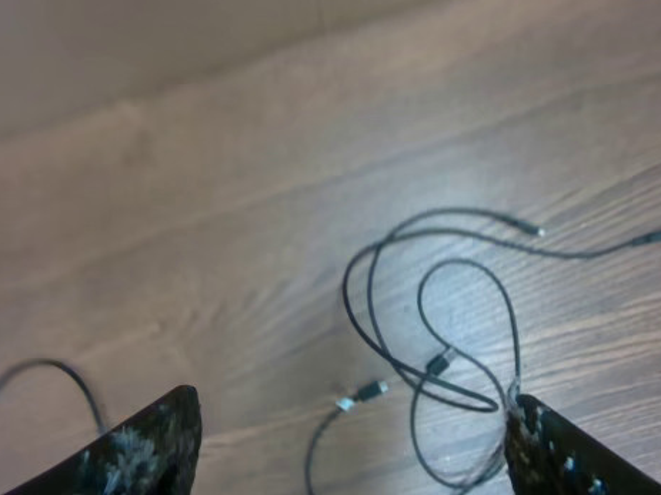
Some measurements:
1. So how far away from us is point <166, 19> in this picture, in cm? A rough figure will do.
45 cm
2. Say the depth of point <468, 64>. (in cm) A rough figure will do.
49 cm
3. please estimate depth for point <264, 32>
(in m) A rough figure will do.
0.50 m
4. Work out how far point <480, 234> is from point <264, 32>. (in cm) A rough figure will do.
31 cm
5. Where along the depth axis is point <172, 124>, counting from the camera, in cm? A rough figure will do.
52 cm
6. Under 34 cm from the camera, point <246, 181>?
No
